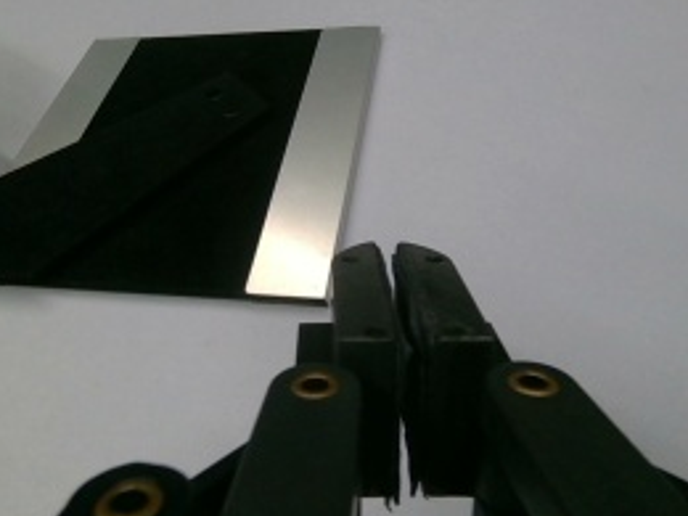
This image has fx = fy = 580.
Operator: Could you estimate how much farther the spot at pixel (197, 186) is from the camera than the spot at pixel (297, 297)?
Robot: roughly 3.7 centimeters
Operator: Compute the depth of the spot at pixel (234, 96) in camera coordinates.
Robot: roughly 26.7 centimeters
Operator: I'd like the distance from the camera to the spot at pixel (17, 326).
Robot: roughly 21.0 centimeters
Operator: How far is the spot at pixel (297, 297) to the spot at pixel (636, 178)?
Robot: roughly 13.4 centimeters
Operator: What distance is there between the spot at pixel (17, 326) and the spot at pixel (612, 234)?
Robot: roughly 21.7 centimeters
